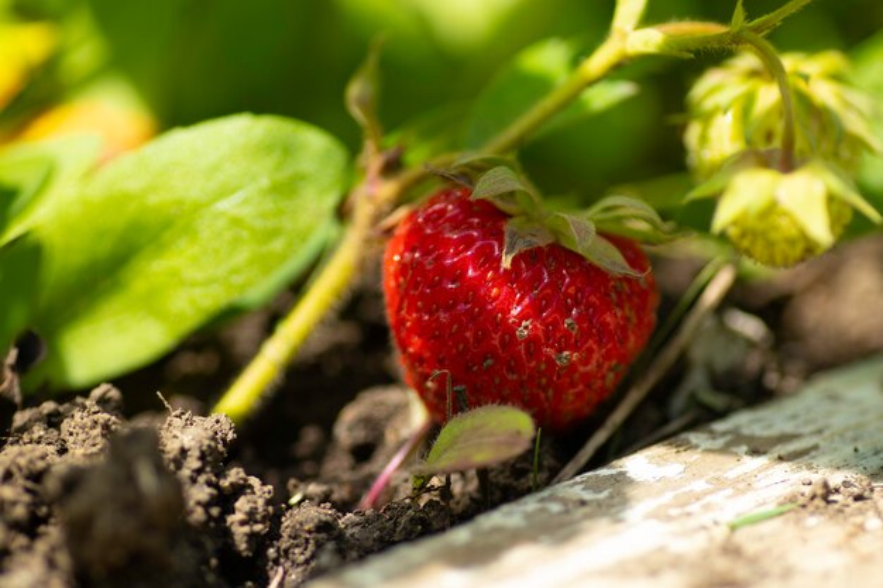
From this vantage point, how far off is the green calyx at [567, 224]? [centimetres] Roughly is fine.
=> 17 centimetres
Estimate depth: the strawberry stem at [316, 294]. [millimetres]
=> 192 millimetres
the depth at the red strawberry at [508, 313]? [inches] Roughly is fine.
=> 7 inches
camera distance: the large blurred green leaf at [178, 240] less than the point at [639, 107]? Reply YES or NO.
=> YES
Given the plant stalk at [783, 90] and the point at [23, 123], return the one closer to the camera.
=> The plant stalk at [783, 90]
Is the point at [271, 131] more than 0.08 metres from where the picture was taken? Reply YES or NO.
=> YES
